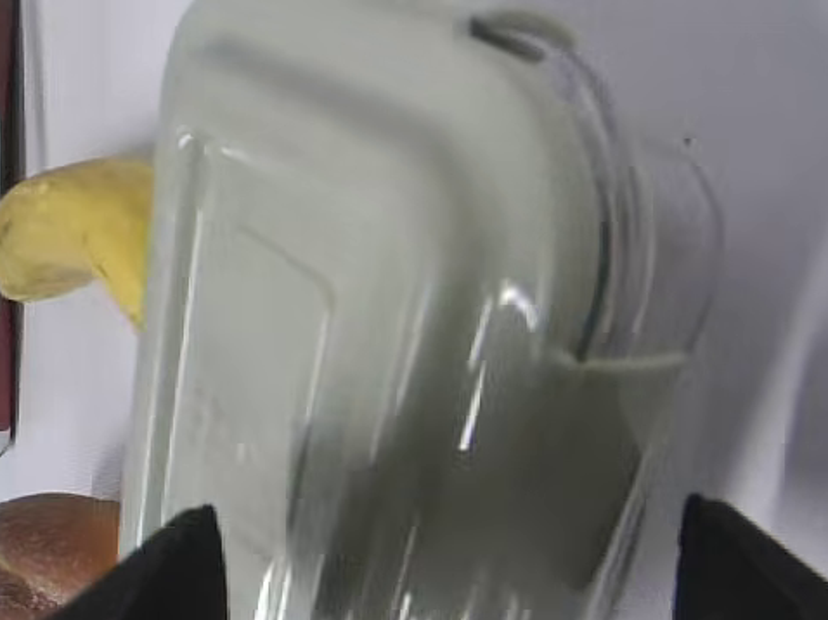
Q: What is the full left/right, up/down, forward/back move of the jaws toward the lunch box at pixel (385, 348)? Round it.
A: 1 cm to the left, 3 cm up and 0 cm forward, relative to the hand.
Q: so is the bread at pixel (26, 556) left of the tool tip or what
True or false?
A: True.
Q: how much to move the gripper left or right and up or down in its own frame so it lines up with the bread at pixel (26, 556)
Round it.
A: The alignment correction needed for the bread at pixel (26, 556) in gripper coordinates is 13 cm to the left and 9 cm down.
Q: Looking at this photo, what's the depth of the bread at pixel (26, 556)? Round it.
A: Roughly 27 cm.
